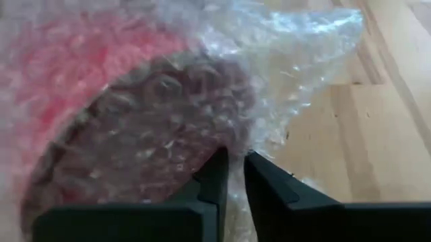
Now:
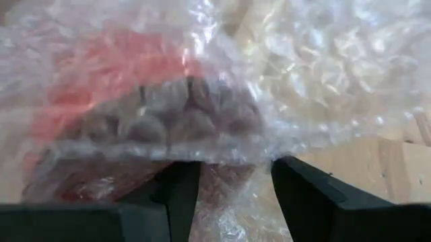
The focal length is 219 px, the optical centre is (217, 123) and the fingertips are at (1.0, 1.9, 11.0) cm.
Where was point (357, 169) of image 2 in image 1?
[312, 114]
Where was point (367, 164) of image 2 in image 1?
[321, 108]
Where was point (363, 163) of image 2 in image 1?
[318, 108]
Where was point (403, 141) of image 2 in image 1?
[351, 84]
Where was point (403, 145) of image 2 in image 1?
[351, 87]
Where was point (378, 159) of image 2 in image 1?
[331, 103]
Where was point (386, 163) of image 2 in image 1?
[337, 105]
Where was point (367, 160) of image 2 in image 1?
[321, 105]
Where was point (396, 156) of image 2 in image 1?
[346, 97]
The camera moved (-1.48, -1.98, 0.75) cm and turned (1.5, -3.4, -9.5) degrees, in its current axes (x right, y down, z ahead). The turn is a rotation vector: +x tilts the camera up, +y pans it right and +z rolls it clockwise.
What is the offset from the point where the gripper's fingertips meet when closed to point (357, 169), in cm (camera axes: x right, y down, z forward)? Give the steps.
Same point in image 1: (312, 114)
Lens distortion: small
With the camera's turn undone = (312, 114) rotated by (-1.5, 3.4, 9.5) degrees = (328, 137)
Shift in y = 137 − 169 = -32 px
Pixels from centre = 137 − 123 = 14 px
Depth = (focal length × move down − pixels from centre × move ahead) ÷ shift = (219 × (-1.98) − 14 × 0.75) ÷ (-32) = (-433.62 − 10.5) ÷ (-32) = -444.12 ÷ (-32) = 13.9 cm
Right of the camera = (x − centre x) × depth ÷ focal length = (357 − 217) × 13.9 ÷ 219 = 8.9 cm
Down from the camera = (y − centre y) × depth ÷ focal length = (169 − 123) × 13.9 ÷ 219 = 2.9 cm
Offset = (right, down, depth) − fingertips = (8.9, 2.9, 13.9) − (1.0, 1.9, 11.0) = (7.9, 1.0, 2.9) cm
Would closing now pinch that exact spot? no
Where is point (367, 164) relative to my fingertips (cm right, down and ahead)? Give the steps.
Same point in image 1: (321, 108)
Lens distortion: small
With the camera's turn undone = (321, 108) rotated by (-1.5, 3.4, 9.5) degrees = (338, 132)
Shift in y = 132 − 164 = -32 px
Pixels from centre = 132 − 123 = 9 px
Depth = (focal length × move down − pixels from centre × move ahead) ÷ shift = (219 × (-1.98) − 9 × 0.75) ÷ (-32) = (-433.62 − 6.75) ÷ (-32) = -440.37 ÷ (-32) = 13.8 cm
Right of the camera = (x − centre x) × depth ÷ focal length = (367 − 217) × 13.8 ÷ 219 = 9.5 cm
Down from the camera = (y − centre y) × depth ÷ focal length = (164 − 123) × 13.8 ÷ 219 = 2.6 cm
Offset = (right, down, depth) − fingertips = (9.5, 2.6, 13.8) − (1.0, 1.9, 11.0) = (8.5, 0.7, 2.8) cm
Would closing now pinch that exact spot? no
